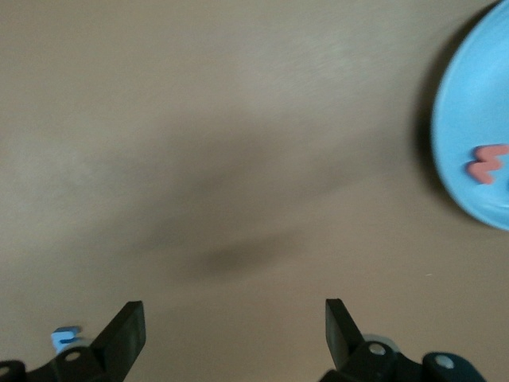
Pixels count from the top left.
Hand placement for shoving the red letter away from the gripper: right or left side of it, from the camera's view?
left
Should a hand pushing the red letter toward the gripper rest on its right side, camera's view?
yes
